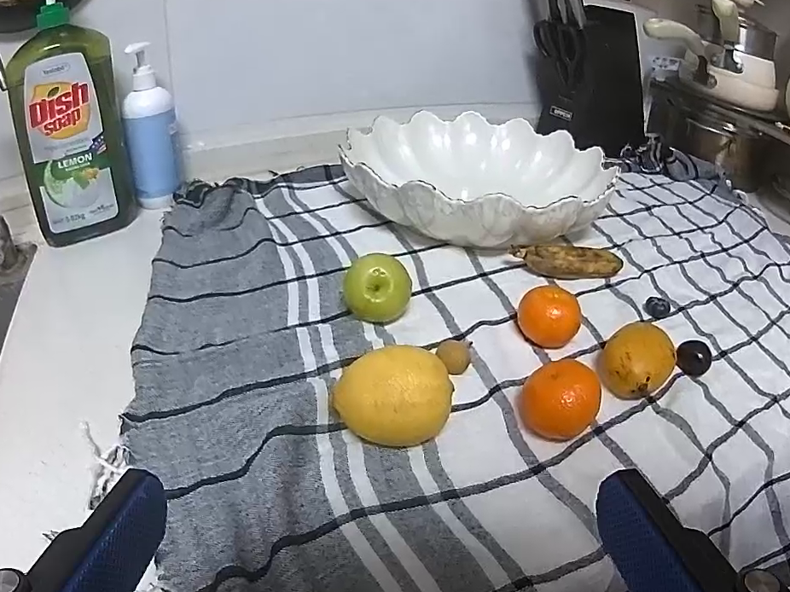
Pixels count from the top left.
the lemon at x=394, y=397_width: 0.062 meters
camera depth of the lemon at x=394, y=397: 0.264 meters
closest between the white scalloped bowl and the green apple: The green apple
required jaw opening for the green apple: 0.047 meters
